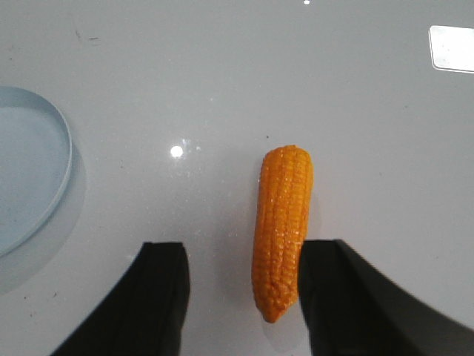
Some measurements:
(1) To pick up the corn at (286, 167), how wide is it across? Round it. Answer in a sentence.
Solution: The real width of the corn at (286, 167) is roughly 4 centimeters.
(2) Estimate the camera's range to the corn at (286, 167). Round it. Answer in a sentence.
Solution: The depth of the corn at (286, 167) is 29 centimeters.
